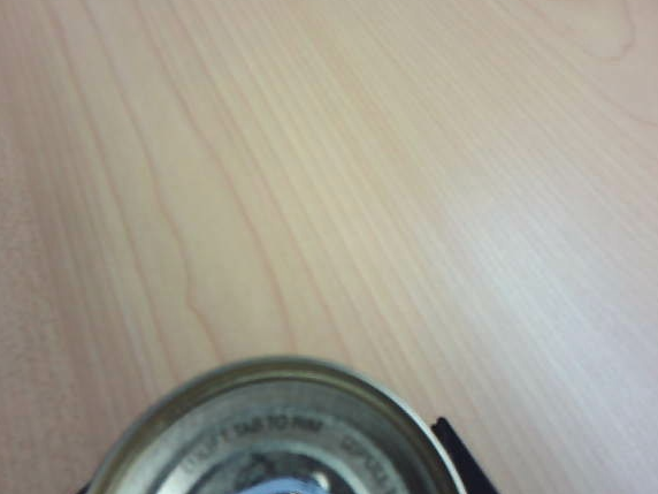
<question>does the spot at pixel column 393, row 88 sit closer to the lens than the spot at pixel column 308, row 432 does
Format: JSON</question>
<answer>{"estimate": false}</answer>
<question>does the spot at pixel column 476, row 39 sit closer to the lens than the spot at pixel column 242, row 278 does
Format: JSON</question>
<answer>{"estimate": false}</answer>
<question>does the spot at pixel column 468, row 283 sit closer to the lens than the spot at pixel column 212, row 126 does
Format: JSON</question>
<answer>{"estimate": true}</answer>
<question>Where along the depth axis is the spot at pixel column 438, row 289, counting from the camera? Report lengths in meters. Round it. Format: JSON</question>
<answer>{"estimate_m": 0.17}</answer>
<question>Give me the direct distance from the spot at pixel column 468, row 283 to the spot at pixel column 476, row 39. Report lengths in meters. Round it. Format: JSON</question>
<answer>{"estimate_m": 0.12}</answer>
